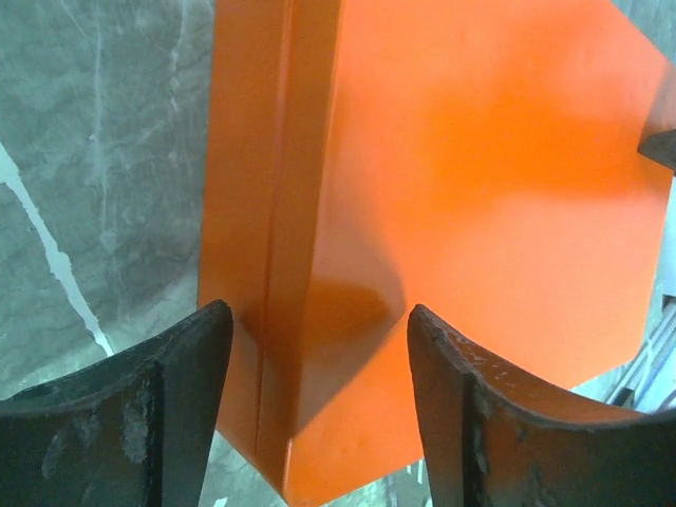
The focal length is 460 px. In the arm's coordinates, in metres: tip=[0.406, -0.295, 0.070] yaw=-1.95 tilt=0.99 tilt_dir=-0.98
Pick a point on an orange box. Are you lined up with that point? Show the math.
Orange box: at (432, 179)
Where the gripper would land if lowered straight down: (318, 309)
Offset right in the picture ≈ 0.033 m
Offset up in the picture ≈ 0.043 m
Picture right, in the arm's axes = (cos(yaw), sin(yaw)) = (cos(-1.95), sin(-1.95)) = (-0.370, -0.929)
Picture up, in the arm's axes = (-sin(yaw), cos(yaw)) = (0.929, -0.370)
Move = offset right * picture right + offset up * picture up = 0.033 * (-0.370, -0.929) + 0.043 * (0.929, -0.370) = (0.028, -0.047) m
Goal = tip + move = (0.406, -0.295) + (0.028, -0.047) = (0.434, -0.342) m
Length of the move = sqrt(0.028^2 + (-0.047)^2) = 0.055 m
Lined up (within 0.02 m)? 0.055 >= 0.02, so no
